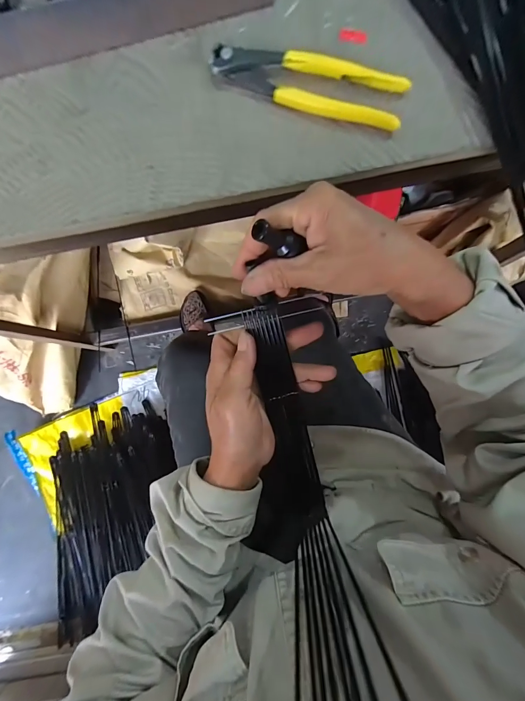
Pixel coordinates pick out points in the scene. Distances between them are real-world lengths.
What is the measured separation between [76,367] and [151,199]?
35.40 inches

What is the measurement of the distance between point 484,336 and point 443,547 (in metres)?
0.15

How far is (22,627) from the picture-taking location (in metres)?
1.09

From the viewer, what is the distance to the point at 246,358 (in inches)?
10.00

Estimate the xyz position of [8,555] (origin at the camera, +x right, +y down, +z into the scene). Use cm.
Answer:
(-82.5, 66.4, 109.7)

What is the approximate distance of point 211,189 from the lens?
28.5cm

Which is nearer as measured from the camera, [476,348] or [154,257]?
[476,348]

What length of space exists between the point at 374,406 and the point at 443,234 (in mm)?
808

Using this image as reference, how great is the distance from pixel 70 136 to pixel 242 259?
0.20 m

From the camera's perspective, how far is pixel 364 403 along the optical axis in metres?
0.45

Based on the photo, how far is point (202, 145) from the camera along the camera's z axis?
28.9 centimetres

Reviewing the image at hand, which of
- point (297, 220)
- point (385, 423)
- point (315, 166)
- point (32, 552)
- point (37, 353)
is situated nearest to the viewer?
point (297, 220)

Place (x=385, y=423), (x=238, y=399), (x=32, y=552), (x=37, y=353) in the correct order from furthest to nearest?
(x=32, y=552), (x=37, y=353), (x=385, y=423), (x=238, y=399)

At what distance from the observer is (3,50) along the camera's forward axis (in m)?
0.29

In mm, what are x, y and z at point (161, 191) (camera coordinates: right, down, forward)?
(-86, -134, 286)

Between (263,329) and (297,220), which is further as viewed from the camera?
(263,329)

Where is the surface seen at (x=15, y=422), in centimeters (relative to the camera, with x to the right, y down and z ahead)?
(-77.9, 22.5, 106.2)

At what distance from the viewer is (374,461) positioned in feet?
1.36

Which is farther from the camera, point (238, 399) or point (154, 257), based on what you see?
point (154, 257)

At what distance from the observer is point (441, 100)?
288 millimetres

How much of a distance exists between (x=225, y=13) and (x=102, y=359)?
982mm

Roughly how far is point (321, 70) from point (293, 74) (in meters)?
0.02

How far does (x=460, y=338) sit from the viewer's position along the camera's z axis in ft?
0.71
